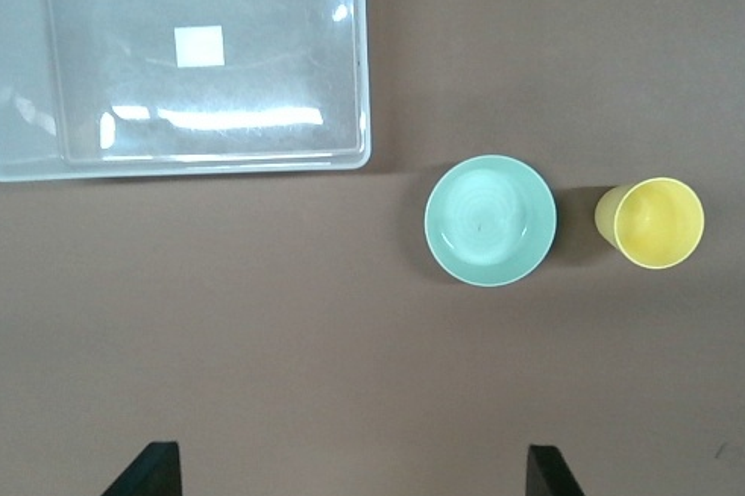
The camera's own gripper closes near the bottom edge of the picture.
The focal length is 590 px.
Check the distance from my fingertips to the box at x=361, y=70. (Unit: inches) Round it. 15 in.
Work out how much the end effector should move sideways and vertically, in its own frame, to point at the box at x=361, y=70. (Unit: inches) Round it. Left by 1 in, then up by 7 in.
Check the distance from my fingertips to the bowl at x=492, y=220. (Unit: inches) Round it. 17 in.
